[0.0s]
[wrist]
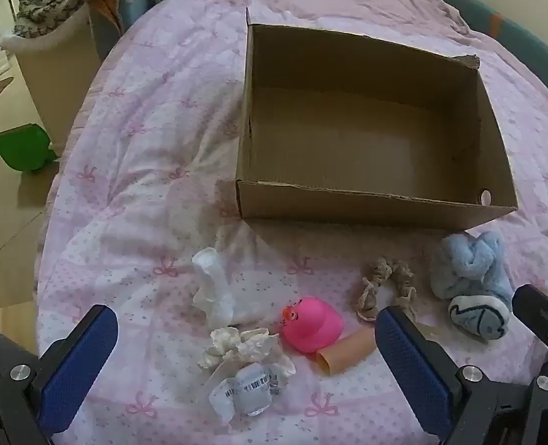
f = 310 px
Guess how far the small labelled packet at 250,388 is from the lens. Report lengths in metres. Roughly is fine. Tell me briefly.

Around 0.18 metres.

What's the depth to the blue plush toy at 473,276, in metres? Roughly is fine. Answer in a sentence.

It's roughly 0.23 metres from the lens.

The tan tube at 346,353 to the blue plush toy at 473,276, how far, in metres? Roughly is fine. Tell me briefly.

0.13 metres

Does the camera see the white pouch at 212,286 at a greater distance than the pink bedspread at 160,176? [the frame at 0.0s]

no

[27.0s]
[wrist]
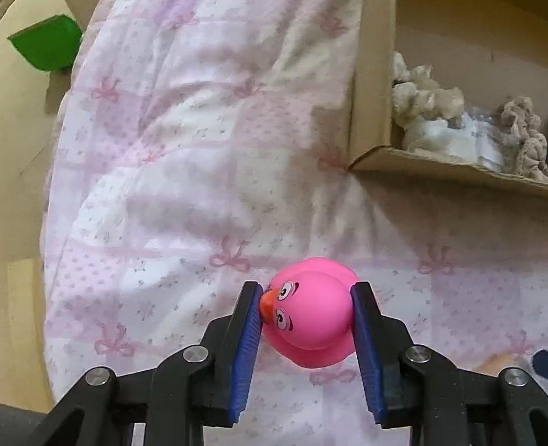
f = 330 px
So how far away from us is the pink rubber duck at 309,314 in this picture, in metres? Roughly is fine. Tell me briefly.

Estimated at 0.10 metres.

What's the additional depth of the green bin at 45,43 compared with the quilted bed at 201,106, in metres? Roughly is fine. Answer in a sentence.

I'd say 0.50 metres.

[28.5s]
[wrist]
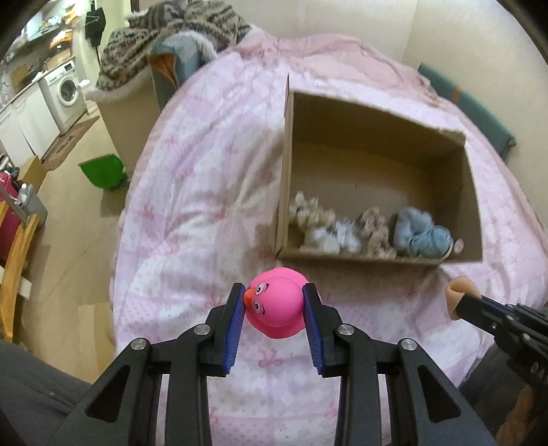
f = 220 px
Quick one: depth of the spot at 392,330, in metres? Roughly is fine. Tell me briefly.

Depth: 0.21 metres.

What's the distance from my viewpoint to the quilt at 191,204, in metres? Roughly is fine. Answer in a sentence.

Its depth is about 0.29 metres.

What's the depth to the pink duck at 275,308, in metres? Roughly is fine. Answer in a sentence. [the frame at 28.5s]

I'd say 0.09 metres.

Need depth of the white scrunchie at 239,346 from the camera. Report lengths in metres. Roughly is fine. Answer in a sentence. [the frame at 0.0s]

The camera is 0.19 metres from the white scrunchie at 239,346.

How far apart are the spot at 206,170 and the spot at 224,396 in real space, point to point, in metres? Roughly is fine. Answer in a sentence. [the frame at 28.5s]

It's about 0.31 metres.

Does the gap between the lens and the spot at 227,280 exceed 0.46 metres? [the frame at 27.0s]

no

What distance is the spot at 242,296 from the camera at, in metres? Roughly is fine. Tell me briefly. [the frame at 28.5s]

Maybe 0.11 metres.

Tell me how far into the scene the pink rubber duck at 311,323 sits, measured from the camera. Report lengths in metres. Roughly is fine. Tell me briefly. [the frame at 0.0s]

0.22 metres or so.

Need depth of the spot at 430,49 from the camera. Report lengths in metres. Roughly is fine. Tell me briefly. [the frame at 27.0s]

0.20 metres or so.

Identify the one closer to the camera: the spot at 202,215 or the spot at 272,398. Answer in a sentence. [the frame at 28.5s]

The spot at 272,398 sits closer.

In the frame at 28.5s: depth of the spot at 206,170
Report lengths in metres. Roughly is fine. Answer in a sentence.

That's 0.32 metres.

